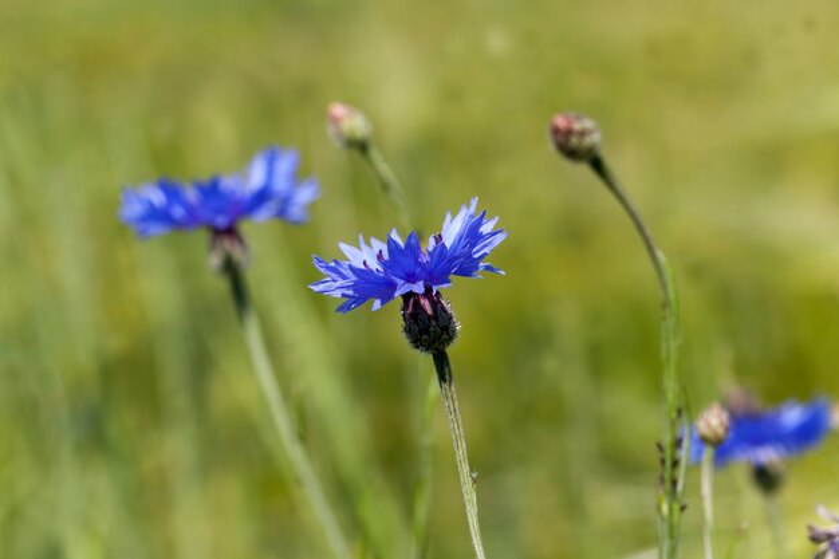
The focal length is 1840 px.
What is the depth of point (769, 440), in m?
0.50
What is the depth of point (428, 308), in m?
0.34
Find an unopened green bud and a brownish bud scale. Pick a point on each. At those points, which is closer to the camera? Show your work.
Unopened green bud: at (575, 136), depth: about 38.2 cm
Brownish bud scale: at (428, 321), depth: about 33.7 cm
Comparison: 33.7 < 38.2
Answer: brownish bud scale
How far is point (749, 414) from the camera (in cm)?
51.1
